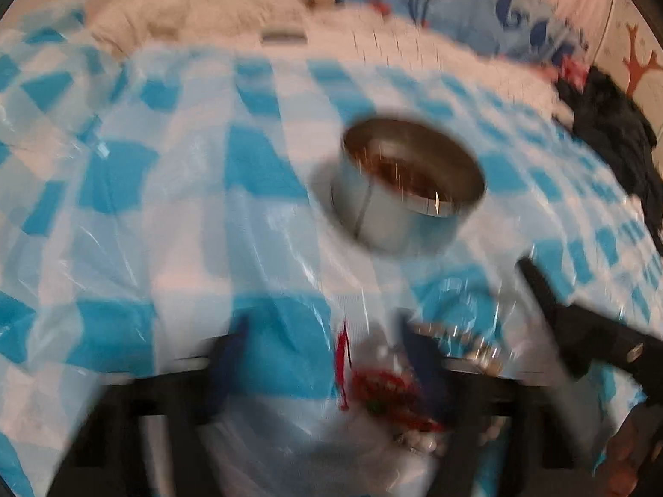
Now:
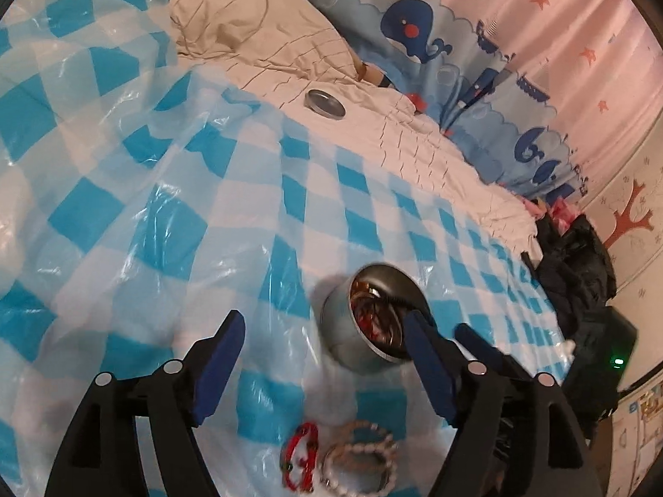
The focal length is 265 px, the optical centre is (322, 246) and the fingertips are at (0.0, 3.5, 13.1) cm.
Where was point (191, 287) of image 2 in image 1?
[147, 211]
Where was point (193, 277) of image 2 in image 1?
[147, 201]
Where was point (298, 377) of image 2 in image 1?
[313, 281]
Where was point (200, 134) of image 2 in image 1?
[141, 90]
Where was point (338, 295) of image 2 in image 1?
[339, 163]
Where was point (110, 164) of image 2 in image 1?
[71, 159]
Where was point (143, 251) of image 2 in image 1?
[93, 202]
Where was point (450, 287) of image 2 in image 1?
[488, 143]
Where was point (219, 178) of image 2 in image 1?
[168, 115]
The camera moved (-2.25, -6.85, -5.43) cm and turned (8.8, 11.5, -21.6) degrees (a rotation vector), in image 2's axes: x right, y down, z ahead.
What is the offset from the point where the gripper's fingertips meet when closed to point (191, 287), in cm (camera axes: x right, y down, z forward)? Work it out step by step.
Same point in image 1: (147, 211)
Lens distortion: too large to triangulate
Depth by eye ≈ 16.6 cm
Right of the camera ≈ -9.1 cm
Down from the camera ≈ 2.8 cm
Offset = (right, down, depth) - fingertips = (-9.1, 2.8, 16.6) - (0.0, 3.5, 13.1) = (-9.1, -0.7, 3.5) cm
If I closed now, would that point be between the fingertips? no
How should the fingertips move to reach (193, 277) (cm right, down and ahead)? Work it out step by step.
Same point in image 1: (147, 201)
Lens distortion: too large to triangulate
Depth by eye ≈ 16.8 cm
Right of the camera ≈ -9.0 cm
Down from the camera ≈ 2.2 cm
Offset = (right, down, depth) - fingertips = (-9.0, 2.2, 16.8) - (0.0, 3.5, 13.1) = (-9.0, -1.3, 3.7) cm
If I closed now, would that point be between the fingertips? no
